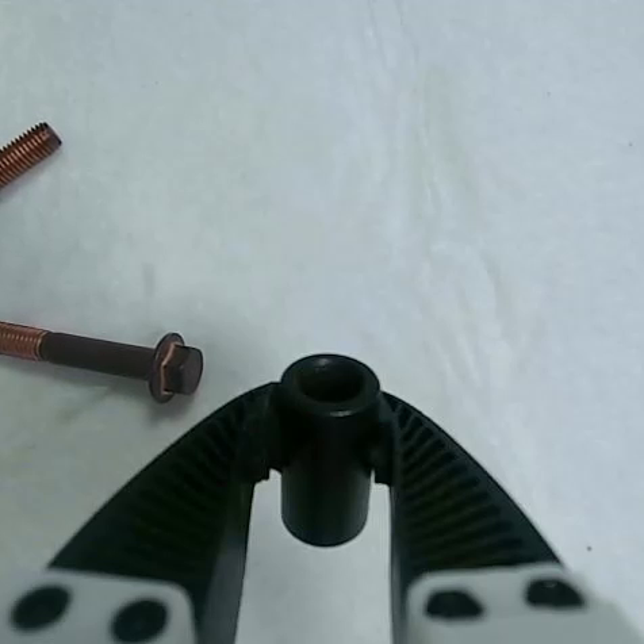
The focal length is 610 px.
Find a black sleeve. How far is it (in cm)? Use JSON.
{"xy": [329, 462], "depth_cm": 12.4}
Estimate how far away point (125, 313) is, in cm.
18.9
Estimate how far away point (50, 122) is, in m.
0.20
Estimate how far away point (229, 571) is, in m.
0.09
